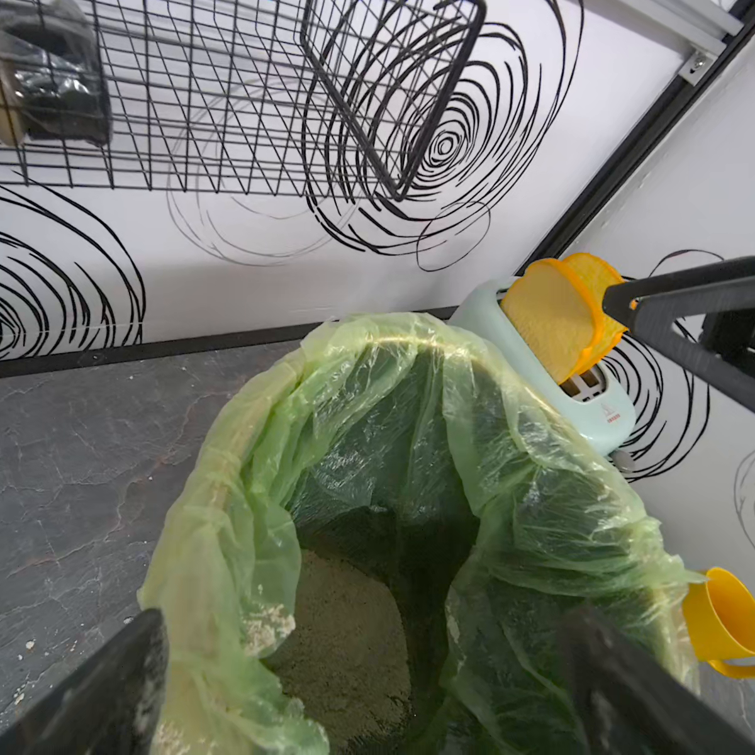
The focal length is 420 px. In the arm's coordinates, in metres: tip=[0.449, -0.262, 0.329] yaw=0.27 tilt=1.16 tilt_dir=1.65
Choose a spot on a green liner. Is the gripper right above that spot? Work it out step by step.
Green liner: at (353, 406)
Where the gripper would land: (208, 696)
Gap right in the picture: about 0.030 m
Gap up in the picture: about 0.117 m
Picture right, in the arm's axes = (cos(yaw), sin(yaw)) = (cos(0.27), sin(0.27)) = (0.964, 0.267)
Picture up, in the arm's axes = (-sin(yaw), cos(yaw)) = (-0.267, 0.964)
Move = gap right * picture right + gap up * picture up = 0.030 * (0.964, 0.267) + 0.117 * (-0.267, 0.964) = (-0.002, 0.121) m
Target = tip + move = (0.449, -0.262) + (-0.002, 0.121) = (0.447, -0.141) m
Length of the move = sqrt((-0.002)^2 + 0.121^2) = 0.121 m
Lined up (within 0.02 m)? 0.121 >= 0.02, so no
